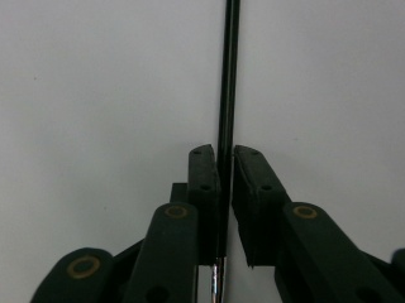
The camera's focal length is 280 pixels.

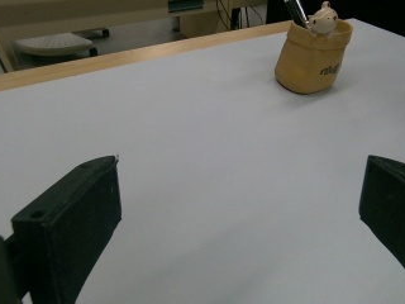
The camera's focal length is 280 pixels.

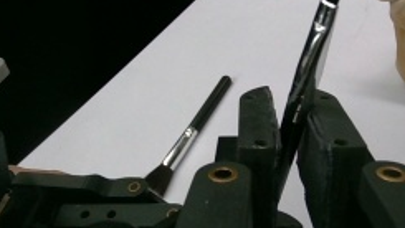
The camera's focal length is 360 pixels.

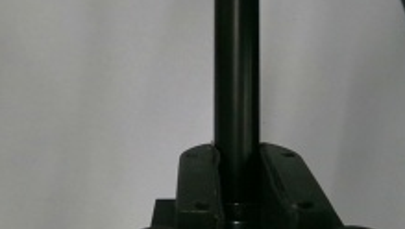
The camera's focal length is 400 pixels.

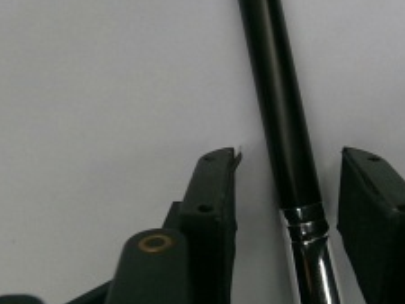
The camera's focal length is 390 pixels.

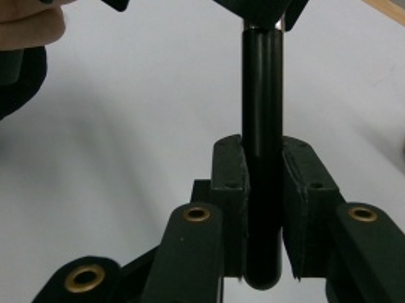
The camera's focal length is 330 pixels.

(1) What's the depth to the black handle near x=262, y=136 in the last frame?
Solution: 3.1 inches or so.
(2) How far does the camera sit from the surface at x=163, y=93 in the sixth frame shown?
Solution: The surface at x=163, y=93 in the sixth frame shown sits about 11.1 inches away.
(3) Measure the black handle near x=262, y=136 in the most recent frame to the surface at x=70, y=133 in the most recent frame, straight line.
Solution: About 8.0 inches.
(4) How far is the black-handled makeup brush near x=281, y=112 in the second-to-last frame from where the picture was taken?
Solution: The camera is 4.1 inches from the black-handled makeup brush near x=281, y=112 in the second-to-last frame.
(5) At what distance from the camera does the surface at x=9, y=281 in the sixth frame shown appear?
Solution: 7.0 inches, roughly.
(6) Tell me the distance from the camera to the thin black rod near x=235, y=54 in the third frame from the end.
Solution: Its depth is about 3.4 inches.
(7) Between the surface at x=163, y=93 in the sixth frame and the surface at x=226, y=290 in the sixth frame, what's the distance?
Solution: The distance is about 6.7 inches.
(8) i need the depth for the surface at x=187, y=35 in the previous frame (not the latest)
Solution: Roughly 4.6 inches.
